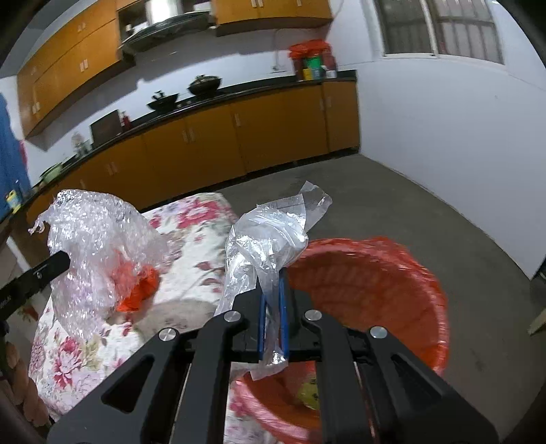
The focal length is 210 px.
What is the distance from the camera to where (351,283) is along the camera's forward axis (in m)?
0.338

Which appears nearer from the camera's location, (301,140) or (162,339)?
(162,339)

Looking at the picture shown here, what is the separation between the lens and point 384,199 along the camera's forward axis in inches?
50.16

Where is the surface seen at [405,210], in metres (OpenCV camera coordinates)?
(0.840, -0.068, 1.135)

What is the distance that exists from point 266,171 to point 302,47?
1.406m

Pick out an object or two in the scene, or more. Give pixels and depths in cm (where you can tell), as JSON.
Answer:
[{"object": "red basket", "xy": [392, 273], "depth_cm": 27.3}, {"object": "clear plastic bag", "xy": [266, 239]}]

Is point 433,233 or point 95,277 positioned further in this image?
point 433,233

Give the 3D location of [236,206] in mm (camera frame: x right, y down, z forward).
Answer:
(-266, -115, 1537)

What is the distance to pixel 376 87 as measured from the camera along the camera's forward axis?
4.421 feet

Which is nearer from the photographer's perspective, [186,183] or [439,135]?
[439,135]

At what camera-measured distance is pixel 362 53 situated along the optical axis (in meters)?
1.270

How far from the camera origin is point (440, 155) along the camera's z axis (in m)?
1.023

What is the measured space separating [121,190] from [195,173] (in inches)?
28.94

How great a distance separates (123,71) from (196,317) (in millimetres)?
2495

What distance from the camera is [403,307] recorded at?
0.262 metres

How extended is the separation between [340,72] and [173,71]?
1.711m

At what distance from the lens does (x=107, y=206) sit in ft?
0.523

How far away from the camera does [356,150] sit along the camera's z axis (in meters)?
1.995
